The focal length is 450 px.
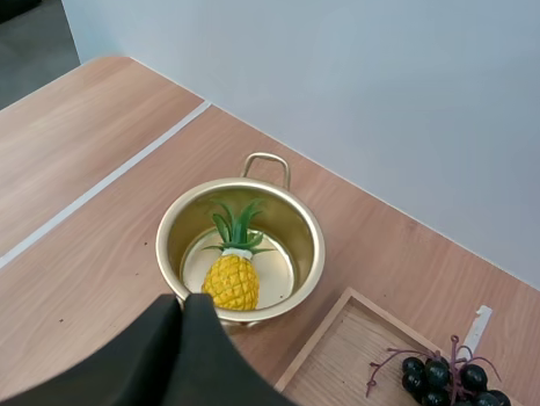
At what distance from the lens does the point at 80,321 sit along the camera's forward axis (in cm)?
44.7

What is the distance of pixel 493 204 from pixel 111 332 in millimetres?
417

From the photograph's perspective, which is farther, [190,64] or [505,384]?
[190,64]

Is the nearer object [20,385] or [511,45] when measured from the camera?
[511,45]

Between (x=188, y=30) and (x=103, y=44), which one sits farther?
(x=103, y=44)

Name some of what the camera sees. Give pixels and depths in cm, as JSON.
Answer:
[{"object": "shallow wooden tray", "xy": [348, 372], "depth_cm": 43.8}, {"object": "shiny golden metal pot", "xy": [292, 227], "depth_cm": 49.4}]

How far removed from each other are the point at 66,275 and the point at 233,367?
17.95 inches

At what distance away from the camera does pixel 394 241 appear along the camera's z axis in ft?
1.799

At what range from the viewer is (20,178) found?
550 millimetres

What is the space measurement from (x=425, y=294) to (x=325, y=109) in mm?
240

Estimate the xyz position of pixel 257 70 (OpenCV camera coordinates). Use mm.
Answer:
(-16, -169, 567)

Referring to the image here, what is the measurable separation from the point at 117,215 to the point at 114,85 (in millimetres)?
253

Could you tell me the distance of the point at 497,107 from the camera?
41.7 cm

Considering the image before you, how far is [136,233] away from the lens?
51.8 centimetres

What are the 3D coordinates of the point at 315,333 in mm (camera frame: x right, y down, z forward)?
(44, 126, 442)

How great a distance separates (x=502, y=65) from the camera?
0.391 metres

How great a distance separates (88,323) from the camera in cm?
44.8

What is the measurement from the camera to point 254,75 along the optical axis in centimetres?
58.0
